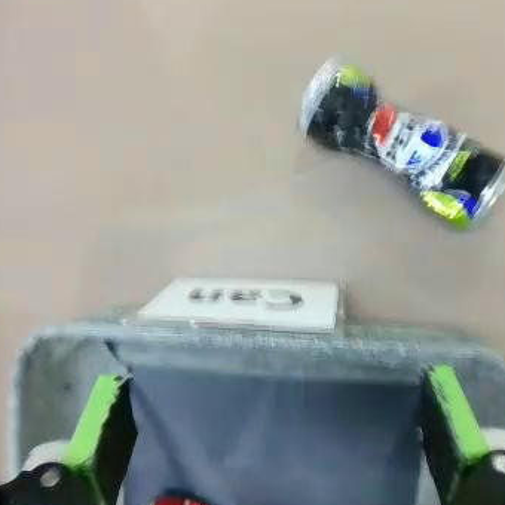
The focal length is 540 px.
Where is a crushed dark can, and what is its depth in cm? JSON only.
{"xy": [455, 174], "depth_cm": 29.7}
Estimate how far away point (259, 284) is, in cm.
34.9
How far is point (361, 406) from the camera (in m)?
0.327
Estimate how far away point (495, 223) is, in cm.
33.7
